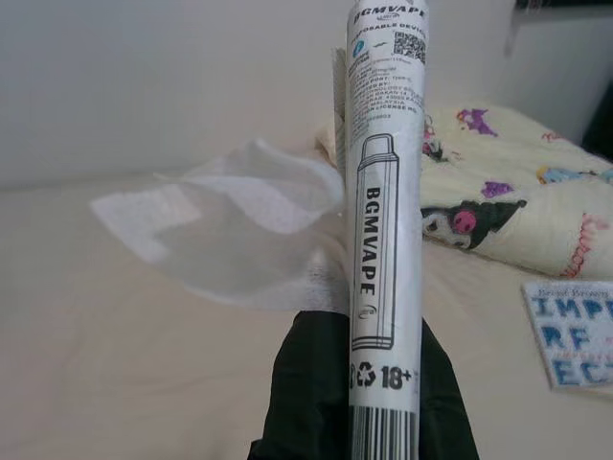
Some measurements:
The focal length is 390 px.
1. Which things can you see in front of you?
I can see a printed white tube, a thin white tissue, a patterned pillow, a book and a pale bed.
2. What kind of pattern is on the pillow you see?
Colourful cartoon characters
3. how far between the beige bed @ column 115, row 345 and the white printed wrapper @ column 386, row 201
I need it in centimetres. A rough figure will do. Tell me briefly.
Estimated: 57 cm.
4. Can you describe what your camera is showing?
A dark gripper is in front of a white tube-shaped item with black print, with a bed, a sheer white tissue, a cartoon pillow and a book behind it.
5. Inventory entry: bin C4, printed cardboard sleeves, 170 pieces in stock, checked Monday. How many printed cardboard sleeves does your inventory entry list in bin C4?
170 pieces
